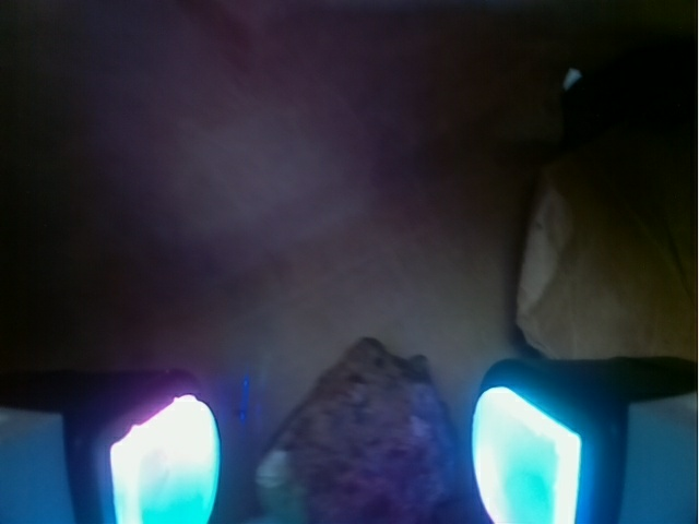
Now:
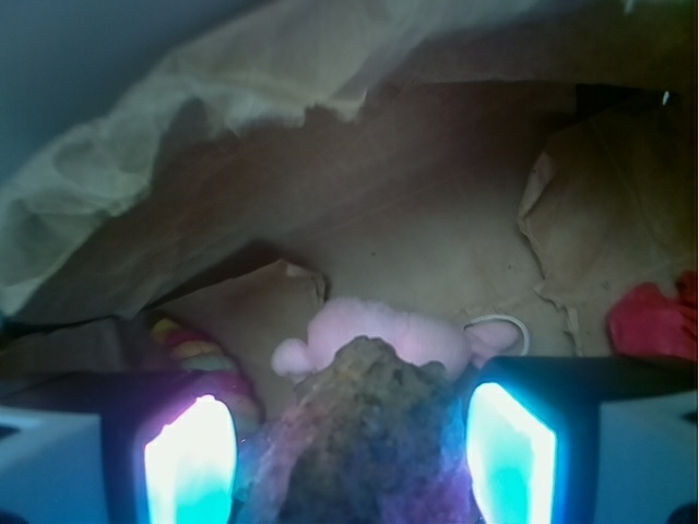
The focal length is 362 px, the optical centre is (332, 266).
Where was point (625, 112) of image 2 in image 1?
[642, 140]
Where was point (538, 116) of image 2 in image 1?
[516, 147]
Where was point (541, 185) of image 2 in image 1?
[553, 251]
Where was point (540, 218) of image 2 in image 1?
[550, 312]
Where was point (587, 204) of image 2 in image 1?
[615, 283]
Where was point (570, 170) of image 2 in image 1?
[581, 228]
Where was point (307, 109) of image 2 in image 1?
moved
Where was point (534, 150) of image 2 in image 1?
[518, 198]
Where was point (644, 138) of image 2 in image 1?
[676, 175]
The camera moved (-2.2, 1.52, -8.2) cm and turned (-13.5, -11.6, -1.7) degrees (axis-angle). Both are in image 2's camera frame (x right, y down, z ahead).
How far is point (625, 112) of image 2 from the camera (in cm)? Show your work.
Same point in image 1: (642, 140)
Lens distortion: too large to triangulate
Estimated depth: about 14.7 cm
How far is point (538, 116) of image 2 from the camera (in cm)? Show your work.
Same point in image 1: (516, 147)
Lens distortion: too large to triangulate
Estimated depth: about 16.2 cm
